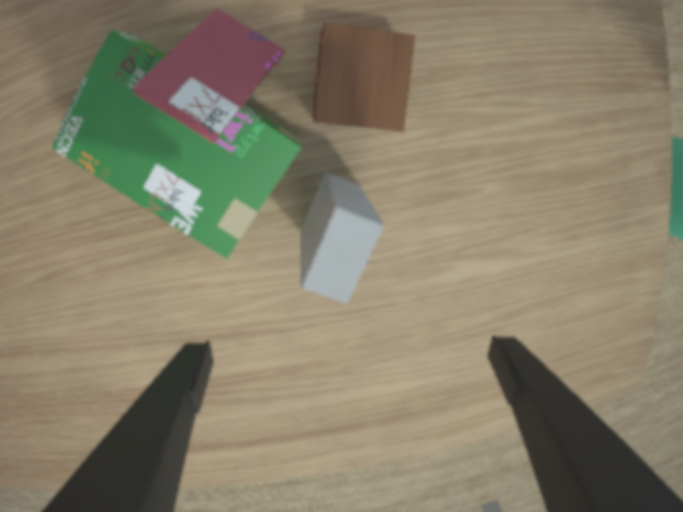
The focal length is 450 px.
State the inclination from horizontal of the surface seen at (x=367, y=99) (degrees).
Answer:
0
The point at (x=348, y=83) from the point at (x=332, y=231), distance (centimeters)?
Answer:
7.4
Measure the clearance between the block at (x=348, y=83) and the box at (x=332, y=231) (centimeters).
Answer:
3.0
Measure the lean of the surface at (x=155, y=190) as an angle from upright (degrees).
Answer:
90
